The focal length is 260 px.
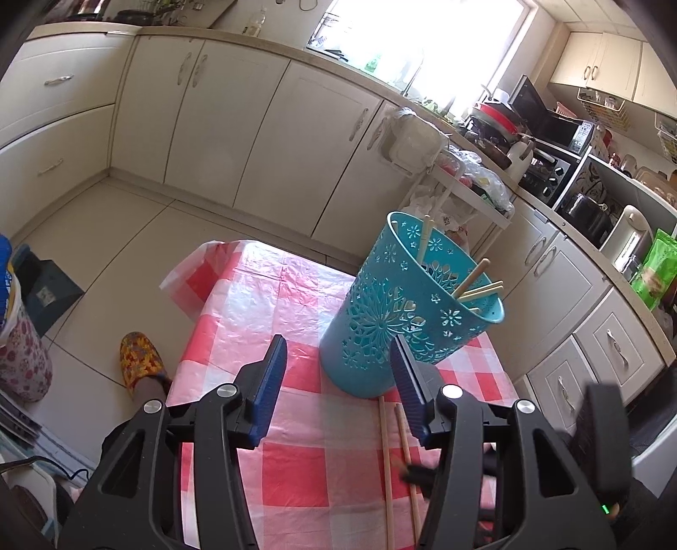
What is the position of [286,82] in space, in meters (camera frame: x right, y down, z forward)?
(-0.177, -0.686, 0.730)

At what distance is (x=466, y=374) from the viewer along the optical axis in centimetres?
35.5

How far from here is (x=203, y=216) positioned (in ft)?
3.357

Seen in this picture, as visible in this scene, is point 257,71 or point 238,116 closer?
point 257,71

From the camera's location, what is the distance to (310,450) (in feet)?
0.607

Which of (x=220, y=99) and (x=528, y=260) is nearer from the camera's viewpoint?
(x=220, y=99)

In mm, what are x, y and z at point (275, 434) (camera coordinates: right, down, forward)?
(-51, 132, 183)

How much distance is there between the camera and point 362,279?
0.713 ft

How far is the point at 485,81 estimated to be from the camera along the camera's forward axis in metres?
1.105

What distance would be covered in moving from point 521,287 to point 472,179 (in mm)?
473

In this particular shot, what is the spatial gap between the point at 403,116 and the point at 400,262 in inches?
30.83

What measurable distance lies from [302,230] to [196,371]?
979 millimetres

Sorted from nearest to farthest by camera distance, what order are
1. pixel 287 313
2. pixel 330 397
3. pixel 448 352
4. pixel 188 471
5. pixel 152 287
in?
1. pixel 188 471
2. pixel 448 352
3. pixel 330 397
4. pixel 287 313
5. pixel 152 287

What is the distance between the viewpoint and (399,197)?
1.013 metres

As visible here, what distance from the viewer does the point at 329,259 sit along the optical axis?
1.207 meters

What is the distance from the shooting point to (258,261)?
1.084 ft

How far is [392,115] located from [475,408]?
0.981m

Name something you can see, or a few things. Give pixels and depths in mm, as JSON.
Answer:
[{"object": "checked cloth", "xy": [262, 313], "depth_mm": 274}]
